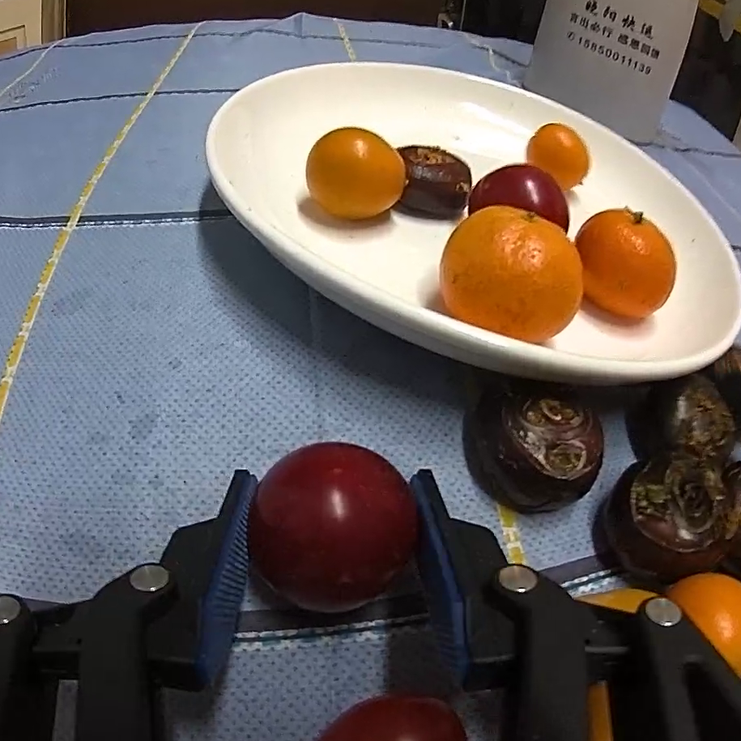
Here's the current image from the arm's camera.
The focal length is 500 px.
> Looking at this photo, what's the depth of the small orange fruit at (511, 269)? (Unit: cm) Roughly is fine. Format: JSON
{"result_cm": 13}
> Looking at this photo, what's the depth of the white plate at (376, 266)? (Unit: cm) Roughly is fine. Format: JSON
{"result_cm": 18}
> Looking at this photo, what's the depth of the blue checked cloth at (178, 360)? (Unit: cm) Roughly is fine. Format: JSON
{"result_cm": 16}
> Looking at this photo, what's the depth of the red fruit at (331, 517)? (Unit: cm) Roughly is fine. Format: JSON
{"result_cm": 10}
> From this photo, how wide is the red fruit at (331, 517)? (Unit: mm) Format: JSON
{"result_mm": 36}
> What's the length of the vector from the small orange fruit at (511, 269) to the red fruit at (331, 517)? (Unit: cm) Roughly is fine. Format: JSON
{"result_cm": 9}
